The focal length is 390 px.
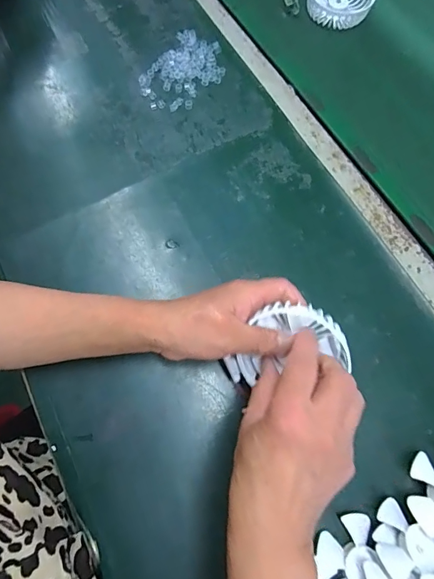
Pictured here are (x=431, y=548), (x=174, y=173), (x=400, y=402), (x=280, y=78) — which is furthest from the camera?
(x=280, y=78)

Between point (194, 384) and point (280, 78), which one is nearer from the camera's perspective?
point (194, 384)

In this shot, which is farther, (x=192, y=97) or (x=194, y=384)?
(x=192, y=97)

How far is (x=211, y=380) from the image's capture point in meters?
0.401

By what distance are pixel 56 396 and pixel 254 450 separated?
0.204 metres

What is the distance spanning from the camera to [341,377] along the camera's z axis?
1.031ft

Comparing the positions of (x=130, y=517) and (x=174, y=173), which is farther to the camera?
(x=174, y=173)

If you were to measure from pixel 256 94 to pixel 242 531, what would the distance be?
1.507ft

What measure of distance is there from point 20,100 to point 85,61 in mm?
104

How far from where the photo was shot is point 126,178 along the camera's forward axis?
0.446 metres

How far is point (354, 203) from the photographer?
0.463 m

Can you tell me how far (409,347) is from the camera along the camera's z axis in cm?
42.4

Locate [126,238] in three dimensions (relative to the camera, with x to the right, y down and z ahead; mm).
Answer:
(-104, -60, 422)

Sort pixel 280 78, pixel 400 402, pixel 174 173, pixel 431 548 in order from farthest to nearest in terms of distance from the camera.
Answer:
1. pixel 280 78
2. pixel 174 173
3. pixel 400 402
4. pixel 431 548

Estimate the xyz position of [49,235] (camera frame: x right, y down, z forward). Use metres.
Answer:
(-0.194, -0.064, 0.419)

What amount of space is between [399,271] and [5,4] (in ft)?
2.415

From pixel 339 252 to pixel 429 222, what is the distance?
0.120 m

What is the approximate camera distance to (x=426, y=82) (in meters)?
0.516

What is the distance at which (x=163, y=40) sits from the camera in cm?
49.7

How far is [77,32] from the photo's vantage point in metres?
0.489

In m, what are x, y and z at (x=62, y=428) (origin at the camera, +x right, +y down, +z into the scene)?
(-0.150, 0.128, 0.373)

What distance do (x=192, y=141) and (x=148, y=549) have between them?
420 mm

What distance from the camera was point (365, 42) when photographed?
0.549m
